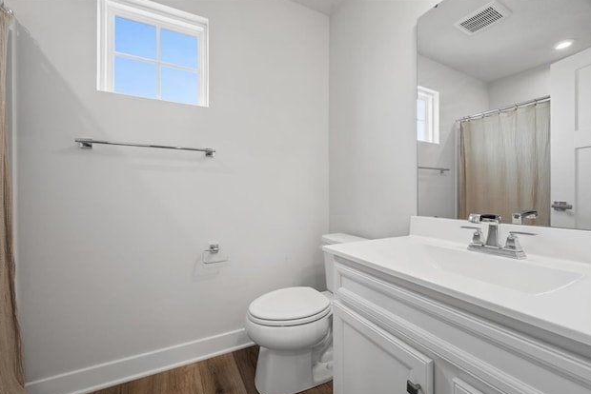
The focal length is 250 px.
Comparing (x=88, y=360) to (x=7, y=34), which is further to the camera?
(x=88, y=360)

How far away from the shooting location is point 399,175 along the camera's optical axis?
1425 millimetres

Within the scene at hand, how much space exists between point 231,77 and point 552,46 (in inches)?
60.5

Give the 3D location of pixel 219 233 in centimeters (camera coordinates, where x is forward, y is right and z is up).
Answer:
(161, -49, -24)

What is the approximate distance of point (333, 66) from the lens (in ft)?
6.42

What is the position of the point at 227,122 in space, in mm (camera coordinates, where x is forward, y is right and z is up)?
(1619, -445, 487)

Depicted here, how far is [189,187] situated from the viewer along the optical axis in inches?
59.9

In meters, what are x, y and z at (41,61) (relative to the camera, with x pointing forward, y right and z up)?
(1.20, -1.24, 0.66)

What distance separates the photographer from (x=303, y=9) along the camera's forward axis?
1868mm

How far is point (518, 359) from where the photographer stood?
0.51 metres

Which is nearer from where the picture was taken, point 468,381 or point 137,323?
point 468,381

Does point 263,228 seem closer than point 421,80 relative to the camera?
No

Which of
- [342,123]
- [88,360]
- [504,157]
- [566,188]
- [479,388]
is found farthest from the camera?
[342,123]

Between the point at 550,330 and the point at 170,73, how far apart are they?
1.98m

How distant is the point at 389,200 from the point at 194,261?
124 cm

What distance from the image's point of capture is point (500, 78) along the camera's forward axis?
1.03 meters

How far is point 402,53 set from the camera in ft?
4.59

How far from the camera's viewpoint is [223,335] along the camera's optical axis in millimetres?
1629

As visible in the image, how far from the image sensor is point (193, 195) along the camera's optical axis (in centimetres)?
154

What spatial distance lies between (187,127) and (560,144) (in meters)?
1.71

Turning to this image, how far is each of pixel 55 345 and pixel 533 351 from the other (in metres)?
1.89

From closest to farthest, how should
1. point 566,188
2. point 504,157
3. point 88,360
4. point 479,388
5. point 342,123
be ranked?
point 479,388, point 566,188, point 504,157, point 88,360, point 342,123

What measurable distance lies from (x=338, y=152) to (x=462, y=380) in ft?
4.93
